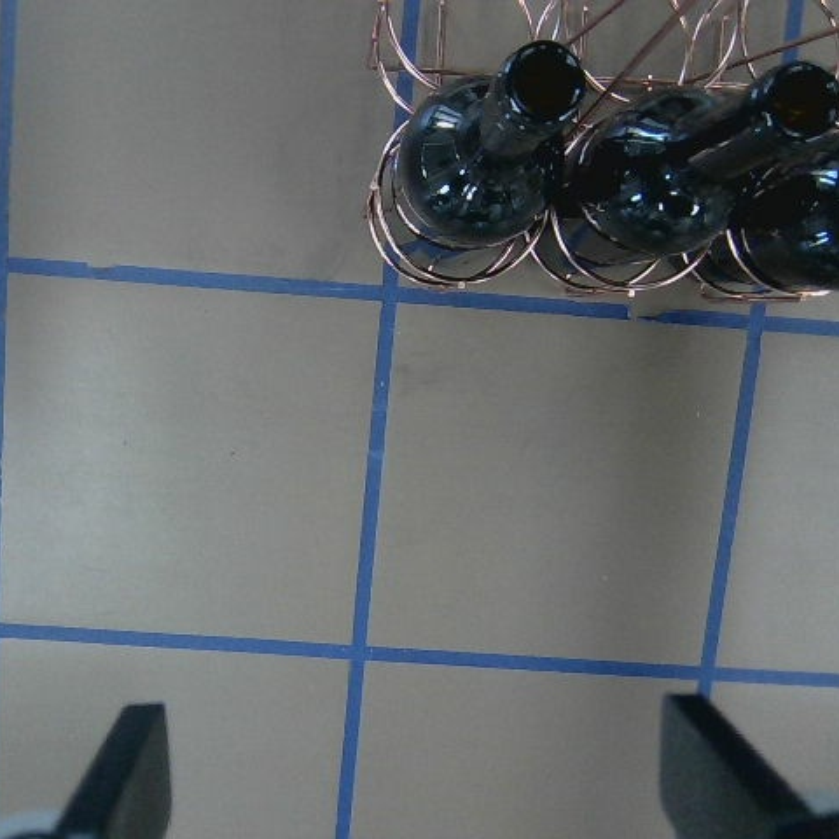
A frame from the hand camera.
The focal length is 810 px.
[INFO] gripper tip distance to the bottle seen at 478,166: 9.2 in
